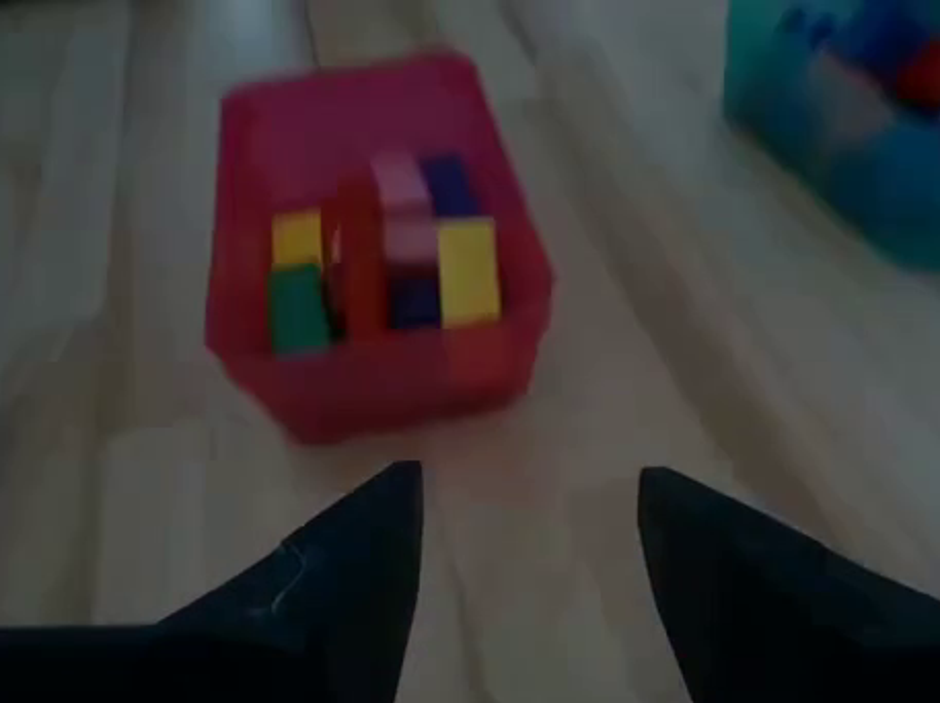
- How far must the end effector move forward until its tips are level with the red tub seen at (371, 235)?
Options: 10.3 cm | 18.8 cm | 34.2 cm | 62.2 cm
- 18.8 cm
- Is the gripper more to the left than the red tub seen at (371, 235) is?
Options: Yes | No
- No
